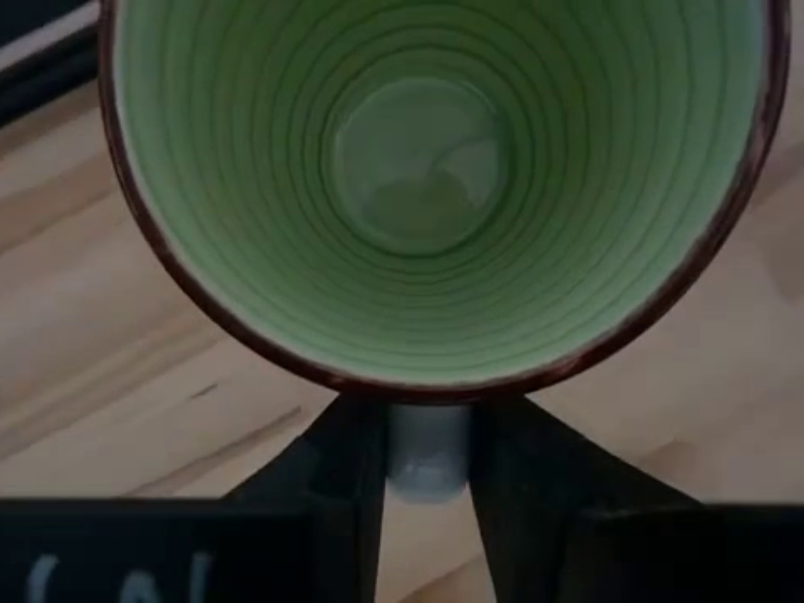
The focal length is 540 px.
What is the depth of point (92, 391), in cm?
34.0
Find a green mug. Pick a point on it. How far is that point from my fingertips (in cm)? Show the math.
Where the fingertips would meet: pixel (432, 401), depth ≈ 11.0 cm
Green mug: pixel (427, 168), depth ≈ 13.5 cm
Ahead = object depth - fingertip depth = 13.5 - 11.0 = 2.5 cm
Right of the fingertips ≈ 0.1 cm
Down from the fingertips ≈ -5.3 cm
Distance = sqrt(ahead^2 + right^2 + down^2) = sqrt(2.5^2 + 0.1^2 + (-5.3)^2) = 5.9 cm
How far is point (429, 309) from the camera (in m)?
0.100
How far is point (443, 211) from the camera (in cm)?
13.6
